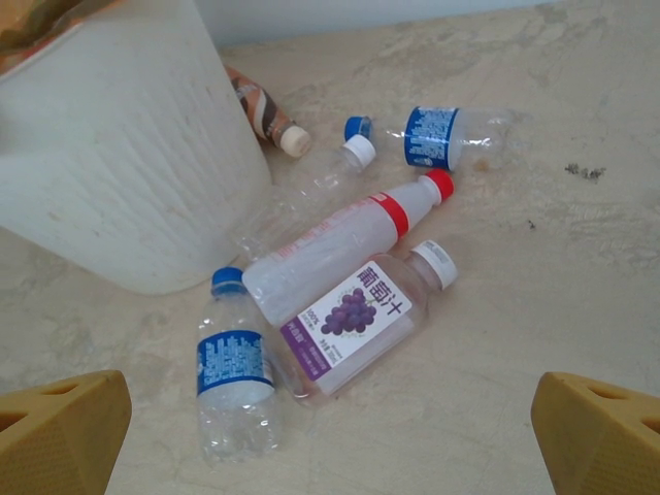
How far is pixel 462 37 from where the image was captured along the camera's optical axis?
1.654ft

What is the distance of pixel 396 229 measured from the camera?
345 mm

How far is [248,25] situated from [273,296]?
0.502 meters

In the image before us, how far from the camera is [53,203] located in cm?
27.3

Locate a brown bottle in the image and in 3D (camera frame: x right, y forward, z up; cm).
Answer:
[262, 111], at (-7.4, 46.3, 15.2)

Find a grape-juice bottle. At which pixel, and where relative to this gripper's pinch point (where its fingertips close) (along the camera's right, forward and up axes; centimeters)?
(361,315), offset (2.5, 21.2, -1.9)

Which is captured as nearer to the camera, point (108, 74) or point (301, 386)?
point (108, 74)

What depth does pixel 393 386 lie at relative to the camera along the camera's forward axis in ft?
1.025

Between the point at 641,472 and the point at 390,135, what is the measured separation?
37.4 centimetres

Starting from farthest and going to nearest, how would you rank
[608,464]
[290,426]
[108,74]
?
[290,426]
[108,74]
[608,464]

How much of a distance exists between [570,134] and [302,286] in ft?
0.976

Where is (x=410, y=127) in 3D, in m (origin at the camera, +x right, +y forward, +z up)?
(0.076, 0.371, 0.107)

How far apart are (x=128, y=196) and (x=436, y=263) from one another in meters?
0.234

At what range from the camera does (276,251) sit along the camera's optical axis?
1.096 ft

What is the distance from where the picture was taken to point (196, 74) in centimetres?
29.6

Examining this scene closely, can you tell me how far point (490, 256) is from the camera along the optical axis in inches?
13.62

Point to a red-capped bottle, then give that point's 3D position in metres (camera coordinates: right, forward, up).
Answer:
(413, 201), at (0.075, 0.355, 0.038)

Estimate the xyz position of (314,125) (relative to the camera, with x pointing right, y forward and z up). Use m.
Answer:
(-0.016, 0.492, 0.145)

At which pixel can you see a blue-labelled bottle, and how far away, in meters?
[235,371], 0.294 meters

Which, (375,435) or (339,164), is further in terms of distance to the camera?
(339,164)

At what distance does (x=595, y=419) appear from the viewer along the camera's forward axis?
2.87 inches
